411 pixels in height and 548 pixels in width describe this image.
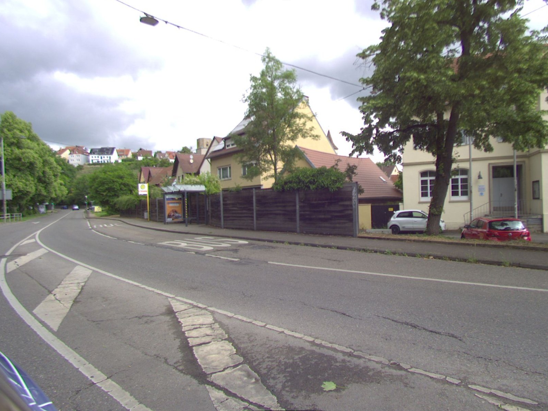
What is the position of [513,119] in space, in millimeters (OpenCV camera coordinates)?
(9048, -3155, 12517)

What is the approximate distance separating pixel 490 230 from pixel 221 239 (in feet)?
36.0

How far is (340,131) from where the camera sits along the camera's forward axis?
15.0m

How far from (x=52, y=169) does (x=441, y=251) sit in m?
69.6

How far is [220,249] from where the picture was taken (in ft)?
40.1

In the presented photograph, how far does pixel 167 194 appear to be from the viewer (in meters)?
24.8

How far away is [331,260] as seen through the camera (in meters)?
9.23

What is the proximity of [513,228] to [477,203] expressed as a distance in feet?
35.9

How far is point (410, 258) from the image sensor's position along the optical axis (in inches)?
351

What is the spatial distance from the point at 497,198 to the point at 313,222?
15.8m

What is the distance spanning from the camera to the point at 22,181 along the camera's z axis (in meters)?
49.4

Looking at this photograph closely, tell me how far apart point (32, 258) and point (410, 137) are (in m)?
14.4

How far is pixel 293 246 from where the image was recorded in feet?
39.5

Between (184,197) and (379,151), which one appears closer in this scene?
(379,151)

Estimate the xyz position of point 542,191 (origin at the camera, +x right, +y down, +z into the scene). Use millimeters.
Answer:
(15414, -795, 18992)

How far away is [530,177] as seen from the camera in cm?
2104

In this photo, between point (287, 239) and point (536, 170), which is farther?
point (536, 170)

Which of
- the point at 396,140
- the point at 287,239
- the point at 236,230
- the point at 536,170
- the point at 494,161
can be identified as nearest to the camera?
the point at 287,239

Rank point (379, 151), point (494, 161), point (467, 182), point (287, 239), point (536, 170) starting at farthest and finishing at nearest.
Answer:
point (467, 182) > point (494, 161) > point (536, 170) > point (379, 151) > point (287, 239)

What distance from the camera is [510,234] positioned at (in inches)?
493

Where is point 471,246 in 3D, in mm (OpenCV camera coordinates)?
(5833, 1162, 9855)

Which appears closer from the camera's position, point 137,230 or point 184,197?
point 137,230

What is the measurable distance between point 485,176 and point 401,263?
1786cm
